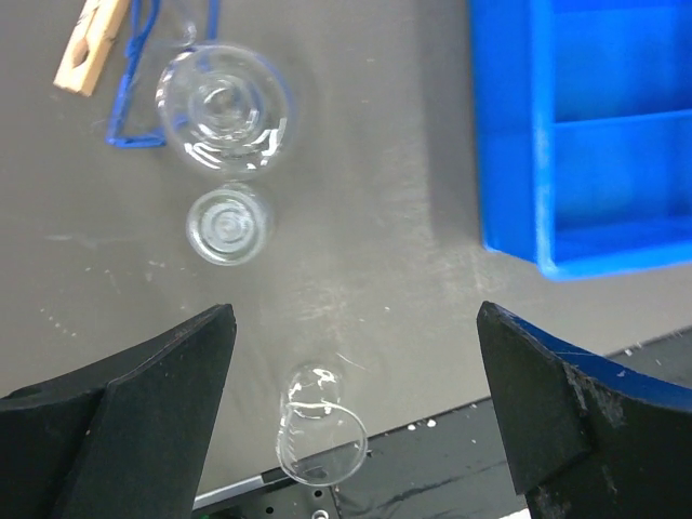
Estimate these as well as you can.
Question: For the gripper to line itself up with the wooden clothespin, does it need to move left or right?
Answer: left

Question: which direction does the blue plastic compartmented bin located at (582, 83) need to be dragged to reach the wooden clothespin, right or left?
Answer: left

